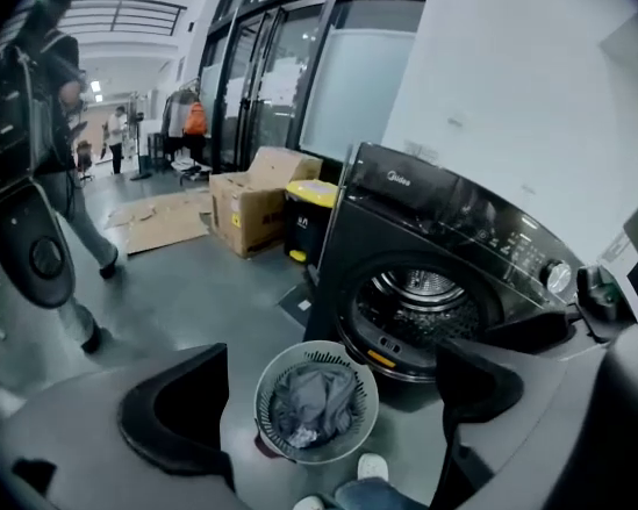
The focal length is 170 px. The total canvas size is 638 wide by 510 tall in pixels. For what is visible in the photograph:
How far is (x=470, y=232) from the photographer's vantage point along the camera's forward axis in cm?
25.5

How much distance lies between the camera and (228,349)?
696 millimetres

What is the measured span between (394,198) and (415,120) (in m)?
0.921

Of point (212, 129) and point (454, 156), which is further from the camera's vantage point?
point (212, 129)

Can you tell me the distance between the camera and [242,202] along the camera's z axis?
3.189 ft

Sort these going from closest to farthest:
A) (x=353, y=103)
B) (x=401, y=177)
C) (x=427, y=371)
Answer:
(x=401, y=177), (x=427, y=371), (x=353, y=103)

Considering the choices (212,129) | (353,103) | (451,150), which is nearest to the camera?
(451,150)

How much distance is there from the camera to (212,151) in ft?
7.528

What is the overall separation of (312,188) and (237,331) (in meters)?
0.886

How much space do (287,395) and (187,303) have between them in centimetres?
71.4

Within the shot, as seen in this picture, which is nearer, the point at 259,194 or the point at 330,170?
the point at 259,194

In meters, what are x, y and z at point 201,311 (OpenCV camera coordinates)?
(-0.614, 0.292, 0.807)

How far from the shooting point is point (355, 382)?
0.495 m

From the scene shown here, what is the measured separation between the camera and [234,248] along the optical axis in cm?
122.1

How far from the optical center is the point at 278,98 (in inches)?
58.32

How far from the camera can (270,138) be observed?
175.8 cm

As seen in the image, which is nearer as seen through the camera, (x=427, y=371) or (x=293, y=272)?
(x=427, y=371)

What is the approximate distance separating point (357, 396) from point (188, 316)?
0.854 m

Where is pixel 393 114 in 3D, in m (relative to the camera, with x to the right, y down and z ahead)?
(0.430, -0.848, 0.838)

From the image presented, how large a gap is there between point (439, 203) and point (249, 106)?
2.402 m

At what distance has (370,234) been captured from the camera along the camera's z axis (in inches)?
14.83

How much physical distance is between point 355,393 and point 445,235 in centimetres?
57.2

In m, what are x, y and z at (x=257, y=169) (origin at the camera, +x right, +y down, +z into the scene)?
(-0.503, -0.696, 1.318)
